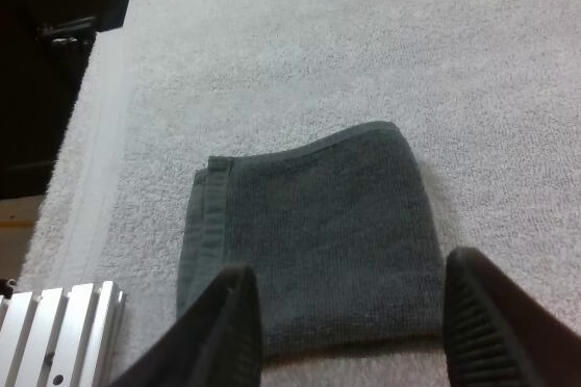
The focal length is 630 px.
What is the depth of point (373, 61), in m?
0.45
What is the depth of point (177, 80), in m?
0.47
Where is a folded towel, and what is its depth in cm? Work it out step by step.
Position in the image: (311, 237)
Opposite edges: (180, 262), (433, 224)
Apparent size = sqrt((433 - 180)^2 + (262 - 224)^2) = 256 px
Real size ≈ 14.2 cm
Distance = focal length * real size / apparent size = 630 * 14.2 / 256 = 34.9 cm
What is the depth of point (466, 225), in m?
0.35
